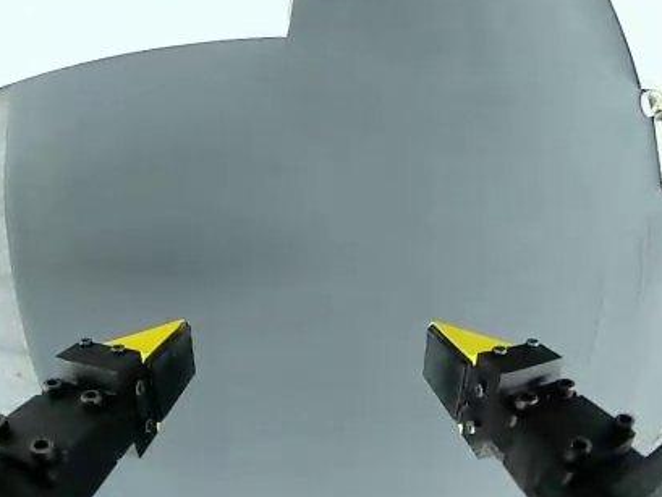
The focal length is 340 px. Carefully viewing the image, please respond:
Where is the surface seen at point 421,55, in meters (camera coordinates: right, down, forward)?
(0.091, -0.182, 0.285)

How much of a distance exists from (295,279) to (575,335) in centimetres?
36.3

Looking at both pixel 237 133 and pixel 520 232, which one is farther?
pixel 520 232

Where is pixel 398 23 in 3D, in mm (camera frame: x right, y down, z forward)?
(71, -217, 278)

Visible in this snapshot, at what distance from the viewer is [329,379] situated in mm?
296

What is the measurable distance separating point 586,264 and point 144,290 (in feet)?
1.595

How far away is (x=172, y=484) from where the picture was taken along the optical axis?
0.922 feet

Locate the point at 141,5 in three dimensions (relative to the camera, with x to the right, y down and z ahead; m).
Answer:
(-0.133, -0.169, 0.169)

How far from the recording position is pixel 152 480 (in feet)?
0.909

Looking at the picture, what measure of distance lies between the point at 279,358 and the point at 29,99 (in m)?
0.358

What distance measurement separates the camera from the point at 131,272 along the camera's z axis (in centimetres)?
25.8

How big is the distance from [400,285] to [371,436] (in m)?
0.159

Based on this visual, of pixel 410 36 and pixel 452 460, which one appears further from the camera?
pixel 452 460

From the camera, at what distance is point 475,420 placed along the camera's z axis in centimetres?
7.7

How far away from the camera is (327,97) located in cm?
27.3

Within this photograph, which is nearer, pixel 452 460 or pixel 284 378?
pixel 284 378

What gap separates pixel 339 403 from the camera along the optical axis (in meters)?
0.300

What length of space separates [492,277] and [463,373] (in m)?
0.263

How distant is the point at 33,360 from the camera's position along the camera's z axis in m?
0.244

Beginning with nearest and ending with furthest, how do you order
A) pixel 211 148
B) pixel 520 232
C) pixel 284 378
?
pixel 211 148 → pixel 284 378 → pixel 520 232

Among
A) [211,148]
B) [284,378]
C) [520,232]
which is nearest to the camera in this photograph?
[211,148]

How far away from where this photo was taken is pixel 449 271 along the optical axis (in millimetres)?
306

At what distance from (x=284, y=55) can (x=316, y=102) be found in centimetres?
5.3
